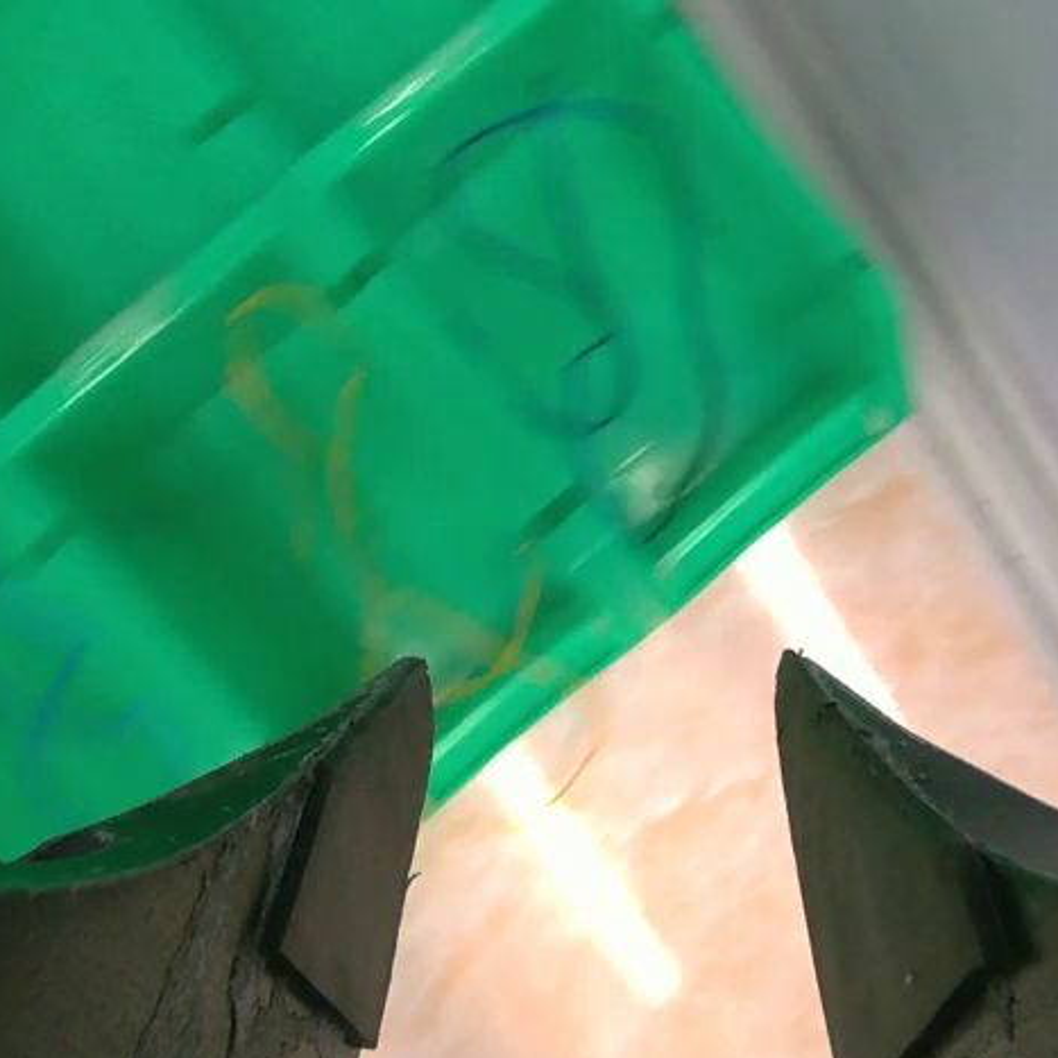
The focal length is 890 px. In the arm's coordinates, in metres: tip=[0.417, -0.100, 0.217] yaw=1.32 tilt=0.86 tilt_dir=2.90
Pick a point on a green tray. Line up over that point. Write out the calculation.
Green tray: pixel (449, 368)
Spot straight below the gripper: (614, 605)
Offset right in the picture: about -0.048 m
Offset up in the picture: about 0.071 m
Picture right, in the arm's axes = (cos(yaw), sin(yaw)) = (cos(1.32), sin(1.32)) = (0.248, 0.969)
Picture up, in the arm's axes = (-sin(yaw), cos(yaw)) = (-0.969, 0.248)
Move = offset right * picture right + offset up * picture up = -0.048 * (0.248, 0.969) + 0.071 * (-0.969, 0.248) = (-0.081, -0.029) m
Target = tip + move = (0.417, -0.100) + (-0.081, -0.029) = (0.336, -0.129) m
Length of the move = sqrt((-0.081)^2 + (-0.029)^2) = 0.086 m
Already lined up (within 0.02 m)? 0.086 >= 0.02, so no
